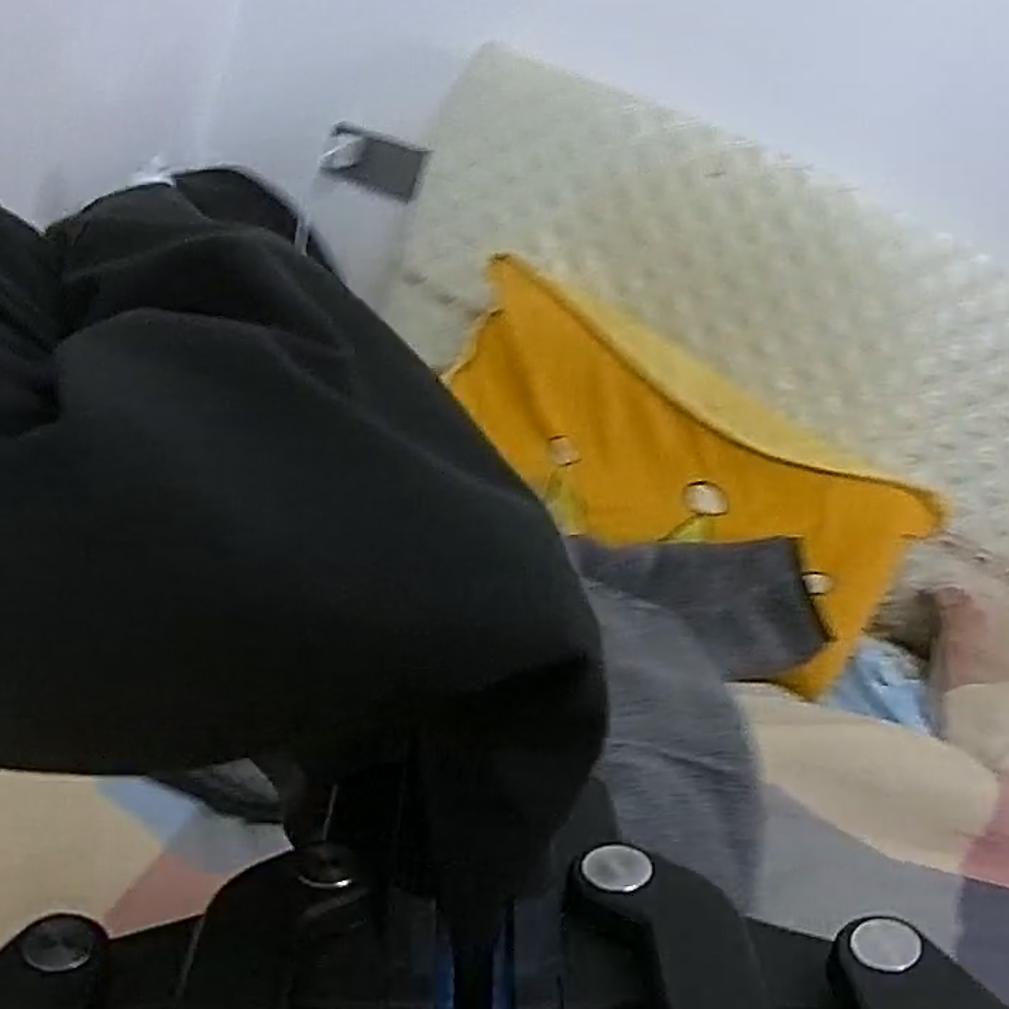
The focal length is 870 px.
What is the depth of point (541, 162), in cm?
110.6
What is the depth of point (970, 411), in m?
0.999
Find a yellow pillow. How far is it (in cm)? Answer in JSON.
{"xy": [635, 442], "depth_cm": 101.3}
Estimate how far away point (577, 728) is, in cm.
9.0
